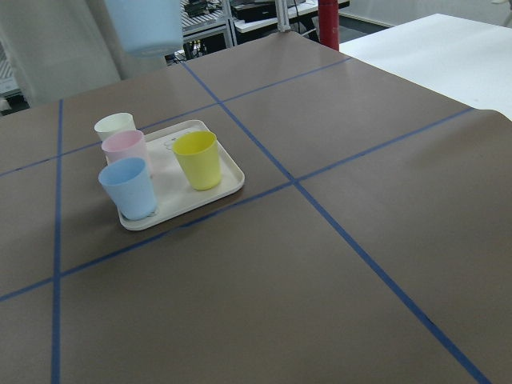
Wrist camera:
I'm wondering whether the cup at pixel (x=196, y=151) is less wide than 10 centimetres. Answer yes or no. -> yes
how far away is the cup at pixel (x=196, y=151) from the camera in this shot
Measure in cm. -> About 65.5 centimetres.
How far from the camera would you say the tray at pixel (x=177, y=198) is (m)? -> It's 0.649 metres away.
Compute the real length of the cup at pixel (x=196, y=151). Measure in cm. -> Estimated 10.1 centimetres.
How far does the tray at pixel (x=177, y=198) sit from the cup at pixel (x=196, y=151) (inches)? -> Approximately 3.5 inches.
